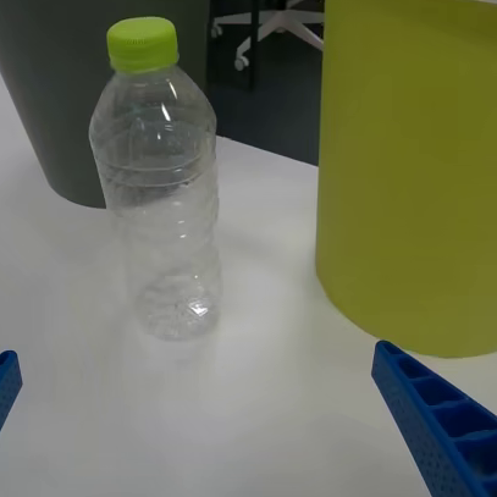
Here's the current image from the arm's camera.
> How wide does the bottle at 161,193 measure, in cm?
About 6.2cm
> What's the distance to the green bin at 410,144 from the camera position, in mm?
About 218mm
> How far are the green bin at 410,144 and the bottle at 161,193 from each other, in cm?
About 12.0cm
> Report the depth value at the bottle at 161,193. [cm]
About 24.1cm
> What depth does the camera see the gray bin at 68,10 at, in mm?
About 301mm
